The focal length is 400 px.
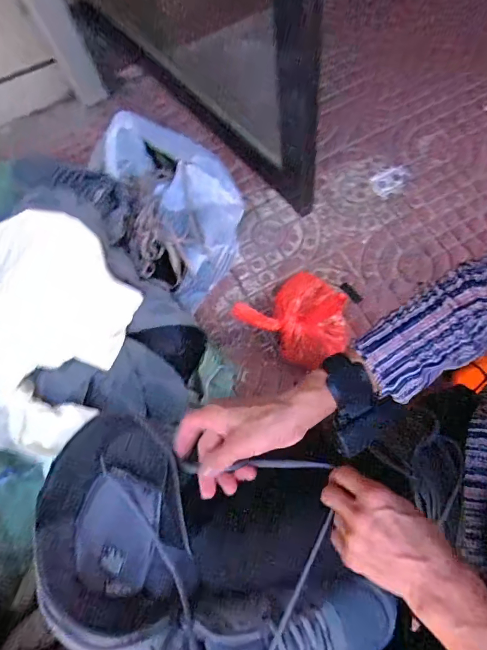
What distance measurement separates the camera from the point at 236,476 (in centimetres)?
37.7

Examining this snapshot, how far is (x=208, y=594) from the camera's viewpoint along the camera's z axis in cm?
37.9

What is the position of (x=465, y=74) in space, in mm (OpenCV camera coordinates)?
(598, -668, 1071)

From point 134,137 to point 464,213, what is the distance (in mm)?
816

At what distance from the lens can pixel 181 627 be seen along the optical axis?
0.359 meters

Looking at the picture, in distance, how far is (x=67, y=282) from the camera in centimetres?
71.4

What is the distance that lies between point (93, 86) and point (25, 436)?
894 millimetres

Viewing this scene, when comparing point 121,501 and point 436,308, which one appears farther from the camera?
point 121,501

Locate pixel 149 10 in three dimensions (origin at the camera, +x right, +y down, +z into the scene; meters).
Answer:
(-0.188, -0.647, 0.904)

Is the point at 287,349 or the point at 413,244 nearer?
the point at 287,349

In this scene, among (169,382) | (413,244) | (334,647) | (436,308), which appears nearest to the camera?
(436,308)

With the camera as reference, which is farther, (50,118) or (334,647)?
(50,118)

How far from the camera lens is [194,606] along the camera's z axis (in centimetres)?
37.0

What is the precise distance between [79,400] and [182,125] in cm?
79.8

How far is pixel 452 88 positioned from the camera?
111.3 cm

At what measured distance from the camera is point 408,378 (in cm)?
34.2

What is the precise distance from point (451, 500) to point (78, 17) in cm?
123.8

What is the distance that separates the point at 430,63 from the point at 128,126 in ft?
2.531

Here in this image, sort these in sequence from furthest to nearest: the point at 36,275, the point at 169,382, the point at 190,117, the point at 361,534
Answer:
the point at 190,117 > the point at 169,382 > the point at 36,275 > the point at 361,534

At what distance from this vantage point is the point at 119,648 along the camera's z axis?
377 mm

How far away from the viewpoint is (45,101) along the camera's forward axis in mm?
1148

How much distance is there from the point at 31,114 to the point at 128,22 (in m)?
0.387

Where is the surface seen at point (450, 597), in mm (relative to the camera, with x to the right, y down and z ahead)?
(150, 198, 267)
